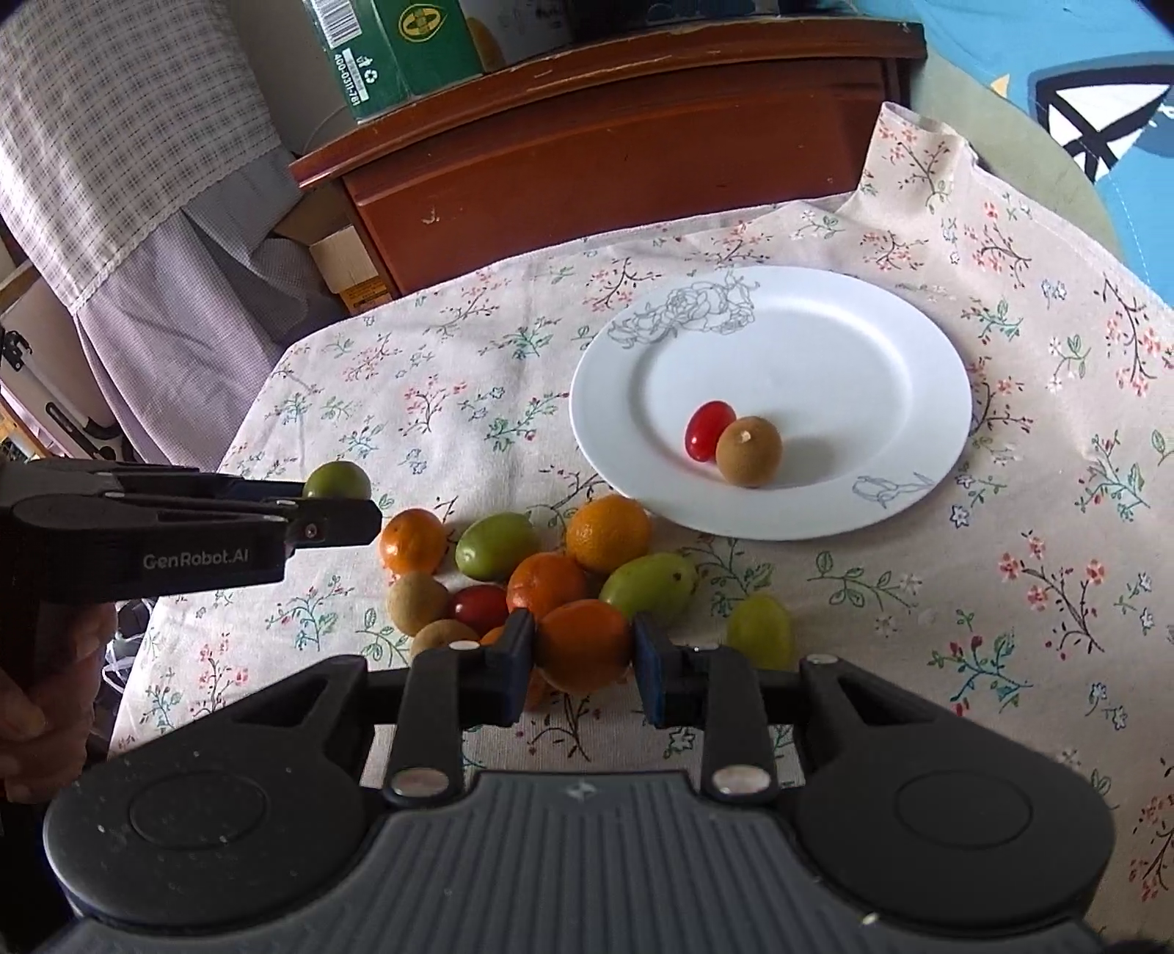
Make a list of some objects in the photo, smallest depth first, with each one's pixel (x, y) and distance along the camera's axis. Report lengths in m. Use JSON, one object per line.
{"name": "brown round fruit", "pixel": [442, 632], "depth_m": 0.198}
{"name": "brown round fruit", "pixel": [749, 450], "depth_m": 0.208}
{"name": "brown round fruit", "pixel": [416, 600], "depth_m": 0.210}
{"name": "red cherry tomato", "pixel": [483, 608], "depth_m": 0.212}
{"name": "red cherry tomato", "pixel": [704, 428], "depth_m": 0.232}
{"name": "white plate", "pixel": [869, 401], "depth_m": 0.235}
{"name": "brown cardboard box", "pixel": [346, 268], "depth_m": 0.550}
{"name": "brown cardboard box", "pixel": [322, 212], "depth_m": 0.588}

